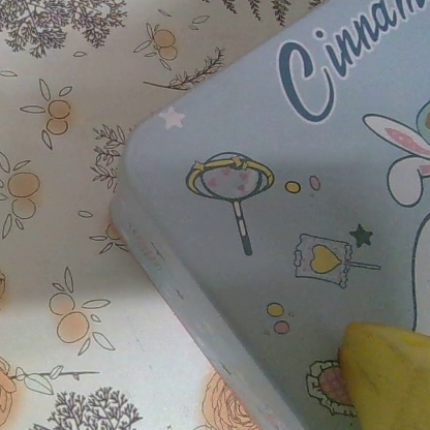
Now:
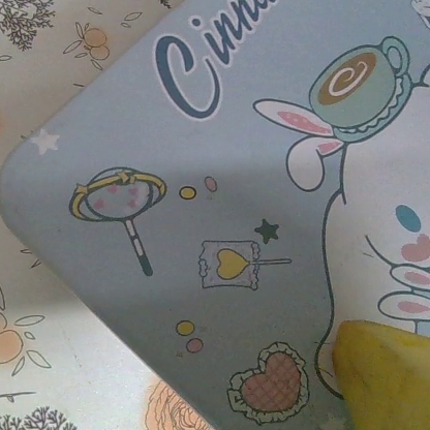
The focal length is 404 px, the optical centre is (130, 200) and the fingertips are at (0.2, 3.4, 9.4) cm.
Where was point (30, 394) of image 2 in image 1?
[94, 374]
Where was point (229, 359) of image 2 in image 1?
[312, 346]
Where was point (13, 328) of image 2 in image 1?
[81, 310]
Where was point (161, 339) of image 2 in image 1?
[253, 316]
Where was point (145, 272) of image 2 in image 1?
[245, 251]
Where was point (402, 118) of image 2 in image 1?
out of view
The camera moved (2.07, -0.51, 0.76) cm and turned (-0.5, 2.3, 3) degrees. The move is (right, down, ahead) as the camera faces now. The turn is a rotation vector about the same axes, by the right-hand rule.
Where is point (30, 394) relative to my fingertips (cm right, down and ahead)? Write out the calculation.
Same point in image 1: (94, 374)
Lens distortion: small
With the camera's turn undone = (94, 374) rotated by (0.5, -2.3, -3) degrees = (87, 373)
Shift in x = 87 - 30 = 57 px
Pixels from centre = 87 - 130 = -43 px
Depth = (focal length × move right - pixels from centre × move ahead) / shift = (404 × 2.07 - (-43) × 0.76) / 57 = (836.28 - (-32.68)) / 57 = 868.96 / 57 = 15.2 cm
Right of the camera = (x - centre x) × depth / focal length = (30 - 130) × 15.2 / 404 = -3.8 cm
Down from the camera = (y - centre y) × depth / focal length = (394 - 200) × 15.2 / 404 = 7.3 cm
Offset = (right, down, depth) - fingertips = (-3.8, 7.3, 15.2) - (0.2, 3.4, 9.4) = (-4.0, 3.9, 5.8) cm
Between the fingers? no
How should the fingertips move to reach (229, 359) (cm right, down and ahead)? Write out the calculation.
Same point in image 1: (312, 346)
Lens distortion: small
With the camera's turn undone = (312, 346) rotated by (0.5, -2.3, -3) degrees = (299, 330)
Shift in x = 299 - 229 = 70 px
Pixels from centre = 299 - 130 = 169 px
Depth = (focal length × move right - pixels from centre × move ahead) / shift = (404 × 2.07 - 169 × 0.76) / 70 = (836.28 - 128.44) / 70 = 707.84 / 70 = 10.1 cm
Right of the camera = (x - centre x) × depth / focal length = (229 - 130) × 10.1 / 404 = 2.5 cm
Down from the camera = (y - centre y) × depth / focal length = (359 - 200) × 10.1 / 404 = 4.0 cm
Offset = (right, down, depth) - fingertips = (2.5, 4.0, 10.1) - (0.2, 3.4, 9.4) = (2.3, 0.6, 0.7) cm
Between the fingers? maybe
